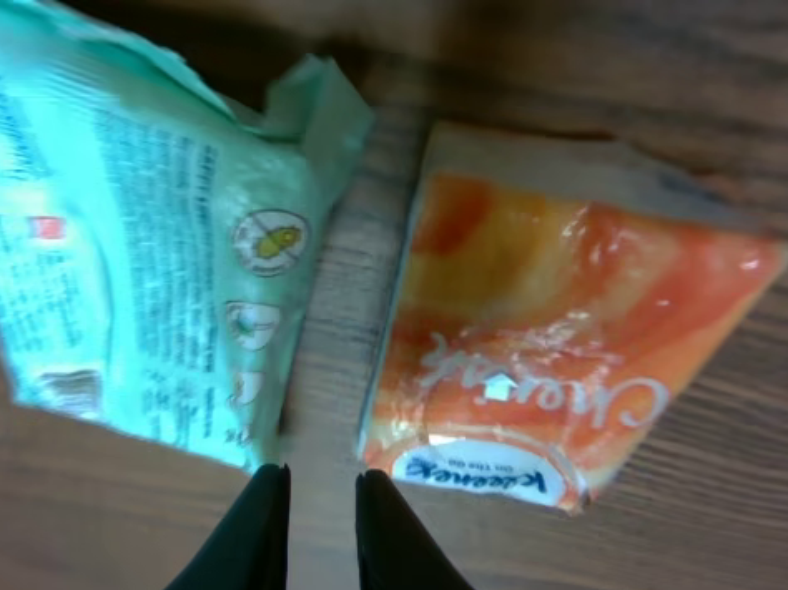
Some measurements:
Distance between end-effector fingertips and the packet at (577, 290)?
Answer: 5.4 centimeters
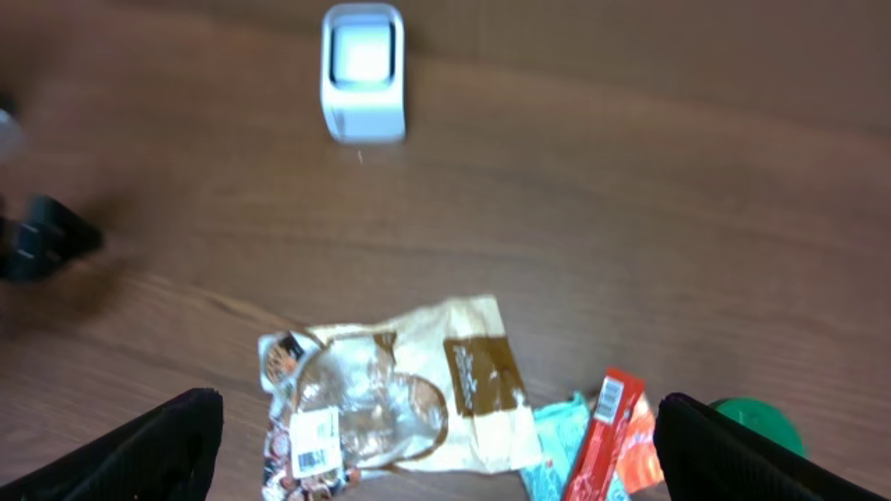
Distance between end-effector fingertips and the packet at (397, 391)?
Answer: 31.4 centimeters
